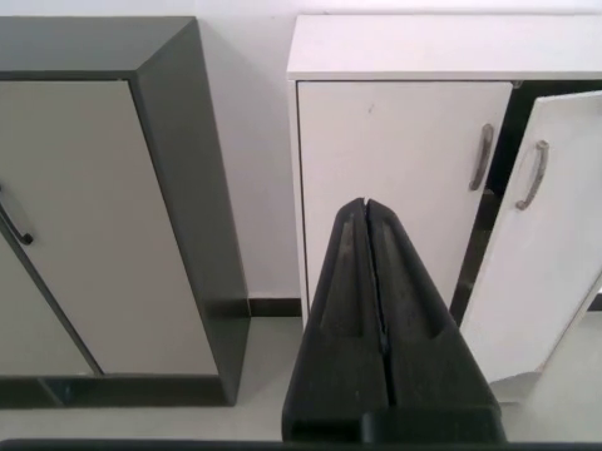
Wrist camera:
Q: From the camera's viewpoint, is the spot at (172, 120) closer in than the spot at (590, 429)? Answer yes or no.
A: yes
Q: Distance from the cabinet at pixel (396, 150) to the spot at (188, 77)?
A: around 34.6 centimeters
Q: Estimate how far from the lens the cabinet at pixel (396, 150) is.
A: around 52.2 centimeters
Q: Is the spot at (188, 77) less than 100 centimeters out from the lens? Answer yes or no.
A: yes
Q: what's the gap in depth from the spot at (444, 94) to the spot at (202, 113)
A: around 25.8 centimeters
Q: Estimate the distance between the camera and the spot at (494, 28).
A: around 61.0 centimeters
